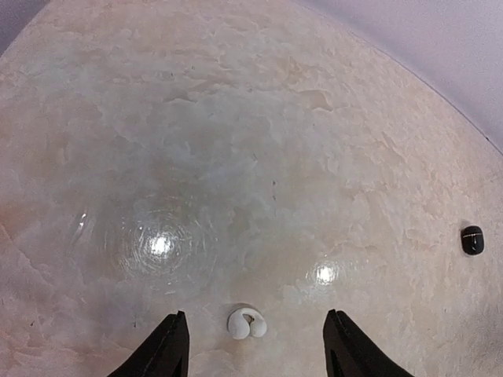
- What side-to-side motion aligns the claw with the white earbud located at (240, 326)? Reply in plain English.
- For the fingers to line up with the white earbud located at (240, 326), the hand should shift 1.0 centimeters to the left.
